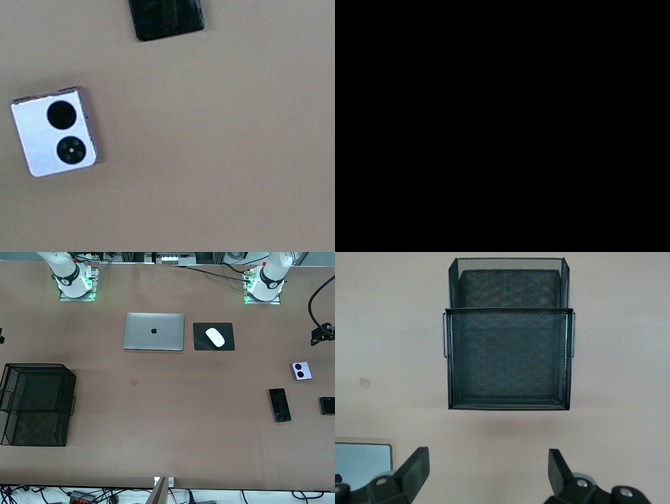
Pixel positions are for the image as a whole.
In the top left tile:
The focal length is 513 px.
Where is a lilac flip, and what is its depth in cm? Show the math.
Pixel: (55, 135)
Edge pixels: (44, 97), (65, 172)
Size in the image = sqrt((65 - 44)^2 + (172 - 97)^2) = 78 px
Physical size ≈ 8.5 cm
Distance = focal length * physical size / size in the image = 513 * 8.5 / 78 = 55.9 cm
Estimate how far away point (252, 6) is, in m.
0.537
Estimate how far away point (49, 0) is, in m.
0.534
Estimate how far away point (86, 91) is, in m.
0.553
